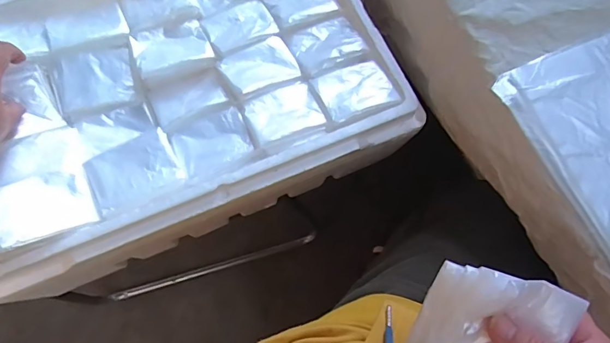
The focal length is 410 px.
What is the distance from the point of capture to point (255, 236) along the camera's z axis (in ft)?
3.219

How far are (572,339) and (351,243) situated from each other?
70.5cm

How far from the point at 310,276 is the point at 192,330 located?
0.942 feet

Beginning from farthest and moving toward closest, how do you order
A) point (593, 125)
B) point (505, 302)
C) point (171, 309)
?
1. point (171, 309)
2. point (593, 125)
3. point (505, 302)

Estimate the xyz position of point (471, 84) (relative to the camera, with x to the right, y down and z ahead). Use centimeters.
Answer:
(16.8, -8.7, 41.2)

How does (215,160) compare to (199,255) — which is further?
(199,255)

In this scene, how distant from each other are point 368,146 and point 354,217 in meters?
0.523

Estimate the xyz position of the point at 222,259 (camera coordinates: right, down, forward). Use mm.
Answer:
(-190, 204, 945)

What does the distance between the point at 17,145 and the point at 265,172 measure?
0.256m

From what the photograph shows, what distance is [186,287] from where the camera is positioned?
90.9cm

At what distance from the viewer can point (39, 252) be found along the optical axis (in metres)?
0.376

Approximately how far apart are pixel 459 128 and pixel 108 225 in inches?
14.82

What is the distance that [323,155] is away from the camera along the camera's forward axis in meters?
0.432

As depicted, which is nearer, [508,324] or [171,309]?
[508,324]

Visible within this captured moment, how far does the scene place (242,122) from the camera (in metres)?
0.440

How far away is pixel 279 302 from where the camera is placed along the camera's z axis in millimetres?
937

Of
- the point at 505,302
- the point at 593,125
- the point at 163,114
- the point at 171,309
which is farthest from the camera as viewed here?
the point at 171,309

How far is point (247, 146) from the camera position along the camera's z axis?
43.1cm

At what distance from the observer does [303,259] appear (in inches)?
37.40

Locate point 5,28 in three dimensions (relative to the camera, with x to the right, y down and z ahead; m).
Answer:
(-0.333, -0.159, 0.453)

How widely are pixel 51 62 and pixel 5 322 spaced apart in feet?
2.265

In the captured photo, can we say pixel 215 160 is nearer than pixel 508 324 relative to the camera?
No

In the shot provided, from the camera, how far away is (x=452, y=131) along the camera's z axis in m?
0.475
